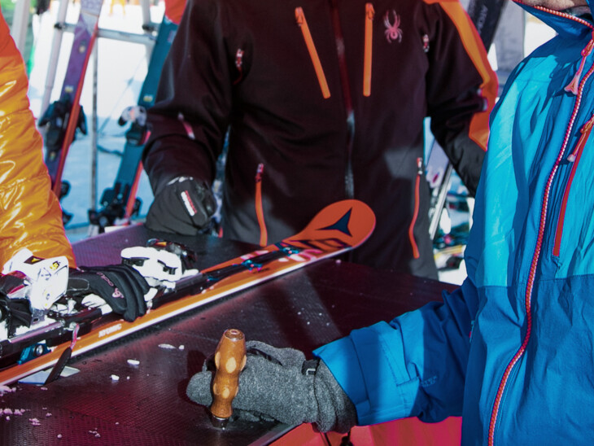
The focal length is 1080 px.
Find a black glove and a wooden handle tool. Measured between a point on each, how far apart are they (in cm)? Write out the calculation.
Black glove: pixel (284, 390), depth: about 146.5 cm
Wooden handle tool: pixel (228, 374), depth: about 140.1 cm
Offset across the image: about 8.3 cm
Depth offset = 146.5 - 140.1 = 6.4 cm
Distance = sqrt(offset across the image^2 + depth offset^2) = sqrt(8.3^2 + 6.4^2) = 10.5 cm
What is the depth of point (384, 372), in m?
1.49
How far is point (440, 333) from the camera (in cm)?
153.5
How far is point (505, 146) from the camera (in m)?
1.42
